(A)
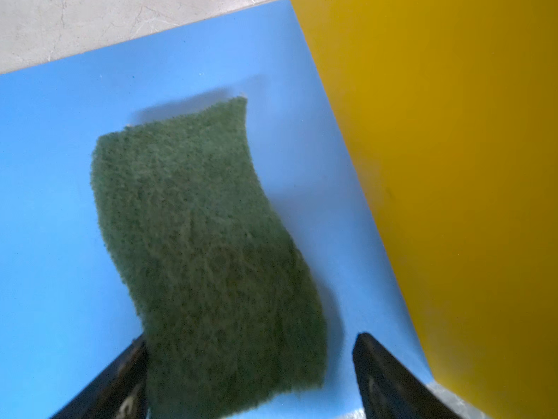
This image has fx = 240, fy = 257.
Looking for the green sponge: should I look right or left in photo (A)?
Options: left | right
left
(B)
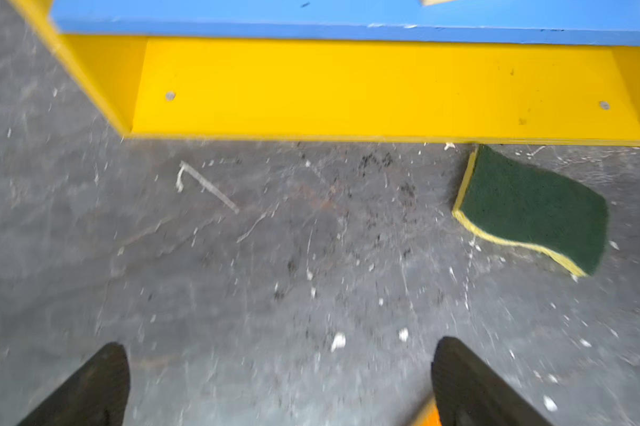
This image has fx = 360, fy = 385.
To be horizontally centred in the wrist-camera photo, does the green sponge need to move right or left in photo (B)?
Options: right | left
left
